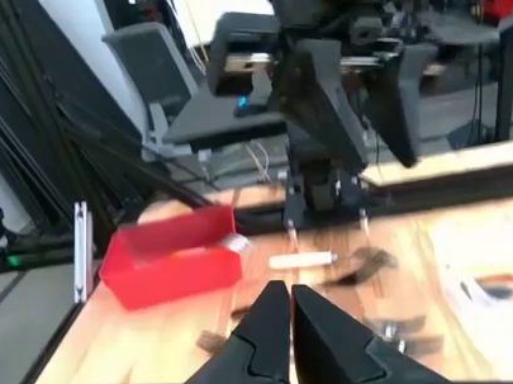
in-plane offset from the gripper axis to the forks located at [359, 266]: 4.7 inches right, 7.0 inches down
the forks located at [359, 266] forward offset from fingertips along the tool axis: 15.0 inches
